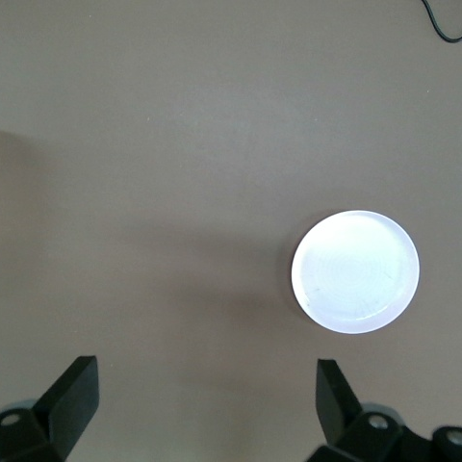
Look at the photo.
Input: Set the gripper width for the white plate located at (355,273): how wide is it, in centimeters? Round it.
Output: 19 centimeters.
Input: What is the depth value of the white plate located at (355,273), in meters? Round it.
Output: 0.56 meters.
